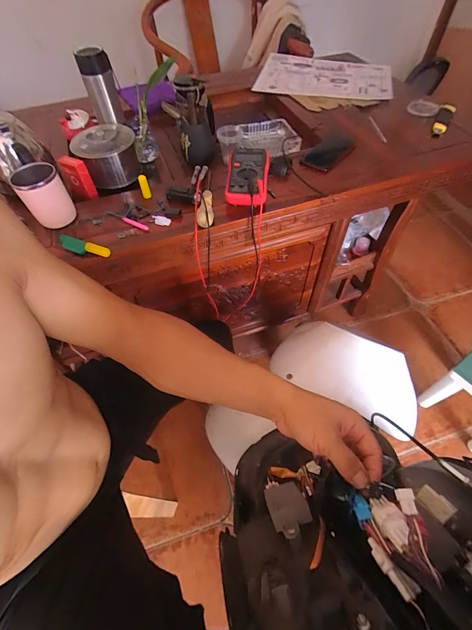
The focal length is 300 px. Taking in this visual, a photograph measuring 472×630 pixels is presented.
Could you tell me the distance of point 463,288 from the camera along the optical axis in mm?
1356

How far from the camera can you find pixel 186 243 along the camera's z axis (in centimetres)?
61.4

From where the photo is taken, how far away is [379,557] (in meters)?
0.263

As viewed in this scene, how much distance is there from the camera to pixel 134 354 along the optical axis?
0.355 m

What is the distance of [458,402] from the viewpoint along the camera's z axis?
41.96 inches

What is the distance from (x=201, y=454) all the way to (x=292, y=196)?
0.864m

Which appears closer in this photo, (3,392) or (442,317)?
(3,392)

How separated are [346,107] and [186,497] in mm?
1288

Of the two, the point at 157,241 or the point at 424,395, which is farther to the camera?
the point at 424,395

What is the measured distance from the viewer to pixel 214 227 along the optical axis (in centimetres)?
60.6

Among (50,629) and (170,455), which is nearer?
(50,629)

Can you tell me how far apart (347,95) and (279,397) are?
1.016m

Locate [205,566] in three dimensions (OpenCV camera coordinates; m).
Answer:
(-0.085, 0.714, 0.855)

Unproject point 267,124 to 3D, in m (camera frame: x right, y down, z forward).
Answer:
(0.090, -0.548, 0.867)

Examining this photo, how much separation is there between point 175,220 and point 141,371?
37.2 cm

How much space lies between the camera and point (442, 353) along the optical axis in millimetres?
1204

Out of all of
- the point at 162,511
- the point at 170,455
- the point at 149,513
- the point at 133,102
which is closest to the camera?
the point at 149,513

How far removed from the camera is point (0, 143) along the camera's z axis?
59.6cm

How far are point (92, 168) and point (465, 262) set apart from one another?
159.9 centimetres

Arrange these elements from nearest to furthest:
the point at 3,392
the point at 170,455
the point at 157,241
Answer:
the point at 3,392 → the point at 157,241 → the point at 170,455

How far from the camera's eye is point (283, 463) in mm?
494

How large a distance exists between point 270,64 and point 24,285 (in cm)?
120.1

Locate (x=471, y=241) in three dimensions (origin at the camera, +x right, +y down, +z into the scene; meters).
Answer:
(1.157, -0.362, 1.479)
